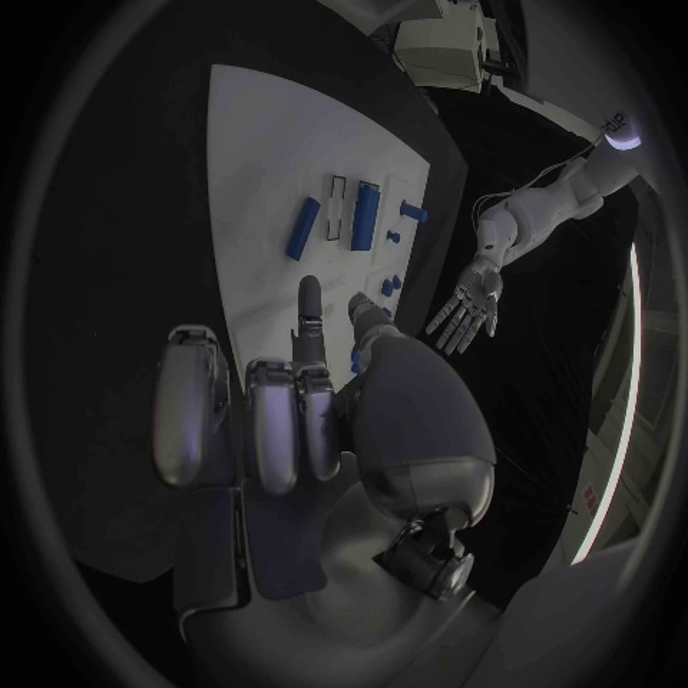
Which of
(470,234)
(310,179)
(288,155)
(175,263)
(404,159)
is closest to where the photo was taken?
(175,263)

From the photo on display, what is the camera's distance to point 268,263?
0.171m

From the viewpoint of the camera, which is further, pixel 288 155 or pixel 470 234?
pixel 470 234

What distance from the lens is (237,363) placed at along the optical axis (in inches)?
7.53

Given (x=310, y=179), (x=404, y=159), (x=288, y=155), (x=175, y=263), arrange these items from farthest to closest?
1. (x=404, y=159)
2. (x=310, y=179)
3. (x=288, y=155)
4. (x=175, y=263)

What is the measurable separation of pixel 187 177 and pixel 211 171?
18 millimetres

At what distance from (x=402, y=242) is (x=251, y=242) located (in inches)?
11.30

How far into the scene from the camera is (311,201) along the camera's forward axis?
162 mm

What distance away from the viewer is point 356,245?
21.9 cm

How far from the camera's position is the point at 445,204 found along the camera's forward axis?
0.451 metres

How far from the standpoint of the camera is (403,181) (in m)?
0.260

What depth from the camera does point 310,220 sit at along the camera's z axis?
0.167m

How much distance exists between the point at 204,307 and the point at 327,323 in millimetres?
165

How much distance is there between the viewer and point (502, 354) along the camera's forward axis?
0.642 m

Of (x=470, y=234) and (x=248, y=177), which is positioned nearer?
(x=248, y=177)

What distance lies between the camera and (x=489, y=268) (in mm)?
324

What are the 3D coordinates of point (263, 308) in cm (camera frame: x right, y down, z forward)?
(-7.8, -2.8, 18.8)

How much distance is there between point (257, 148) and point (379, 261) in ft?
0.766

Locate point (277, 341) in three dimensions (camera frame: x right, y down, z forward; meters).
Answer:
(-0.070, -0.001, 0.211)

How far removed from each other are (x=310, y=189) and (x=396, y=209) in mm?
169

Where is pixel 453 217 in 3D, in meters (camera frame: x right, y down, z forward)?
(0.405, -0.358, 0.558)

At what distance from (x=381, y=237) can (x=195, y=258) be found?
0.251 meters

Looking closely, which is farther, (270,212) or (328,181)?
(328,181)
